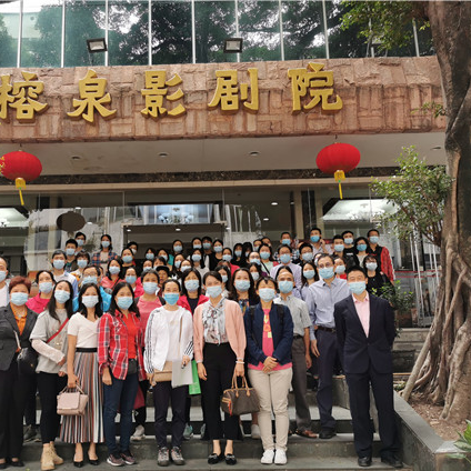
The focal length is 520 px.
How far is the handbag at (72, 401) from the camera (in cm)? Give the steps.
Endpoints: (56, 401), (87, 401)
Physical span ≈ 26.3 cm
Span in the image = 87 − 56 = 31 px
Depth = focal length × physical span / span in the image = 520 × 26.3 / 31 = 441.2 cm
